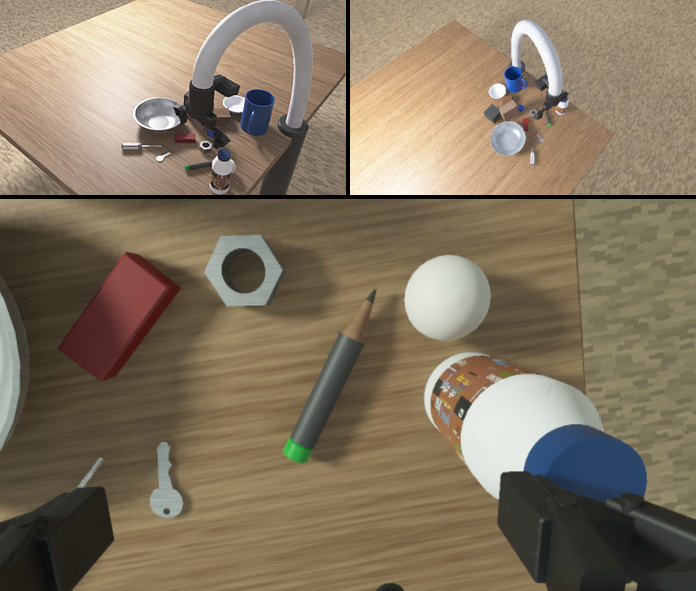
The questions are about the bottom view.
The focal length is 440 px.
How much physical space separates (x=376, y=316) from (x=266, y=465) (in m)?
0.103

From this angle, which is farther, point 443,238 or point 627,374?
point 627,374

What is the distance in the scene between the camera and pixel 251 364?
0.772 feet

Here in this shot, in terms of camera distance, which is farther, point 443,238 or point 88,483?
point 88,483

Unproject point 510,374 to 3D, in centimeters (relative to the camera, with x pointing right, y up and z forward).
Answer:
(6.3, 0.8, 17.1)

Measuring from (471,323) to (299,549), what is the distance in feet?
0.527

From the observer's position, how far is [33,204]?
8.48 inches

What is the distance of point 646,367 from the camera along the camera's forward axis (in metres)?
0.962

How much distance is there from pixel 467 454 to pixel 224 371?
0.135 meters

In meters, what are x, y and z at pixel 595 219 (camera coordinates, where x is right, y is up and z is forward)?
(0.498, 0.354, 0.894)

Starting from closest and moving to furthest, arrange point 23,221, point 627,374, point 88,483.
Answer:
point 23,221 → point 88,483 → point 627,374

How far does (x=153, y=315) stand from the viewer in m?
0.215

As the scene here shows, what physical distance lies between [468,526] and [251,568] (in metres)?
0.130

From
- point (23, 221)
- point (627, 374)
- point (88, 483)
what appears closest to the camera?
point (23, 221)

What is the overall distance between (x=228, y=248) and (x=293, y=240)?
3.4 cm

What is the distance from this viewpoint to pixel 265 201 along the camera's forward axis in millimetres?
218

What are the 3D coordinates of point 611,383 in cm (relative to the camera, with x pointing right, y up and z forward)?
(57.5, 2.6, 96.7)

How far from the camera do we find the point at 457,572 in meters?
0.265

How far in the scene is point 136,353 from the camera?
232 millimetres

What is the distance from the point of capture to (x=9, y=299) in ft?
0.623

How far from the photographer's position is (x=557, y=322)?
0.235 meters

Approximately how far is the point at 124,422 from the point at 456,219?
205 millimetres
